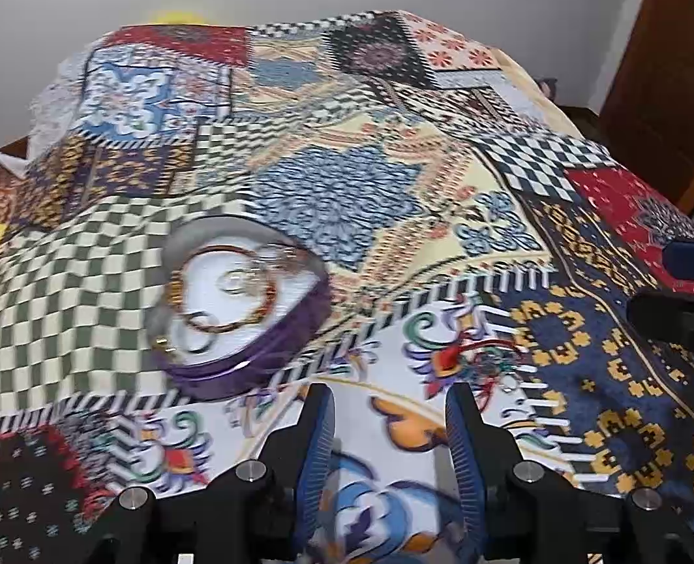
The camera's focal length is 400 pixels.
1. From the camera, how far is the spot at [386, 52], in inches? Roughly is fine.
24 inches
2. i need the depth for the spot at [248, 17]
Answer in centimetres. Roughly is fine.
109 centimetres
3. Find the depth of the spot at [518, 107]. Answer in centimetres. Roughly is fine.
51 centimetres
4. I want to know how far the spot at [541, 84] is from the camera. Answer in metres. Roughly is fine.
1.35 metres
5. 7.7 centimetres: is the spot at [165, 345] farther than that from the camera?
yes
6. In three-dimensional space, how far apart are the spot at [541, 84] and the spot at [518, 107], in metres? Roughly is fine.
1.12 metres
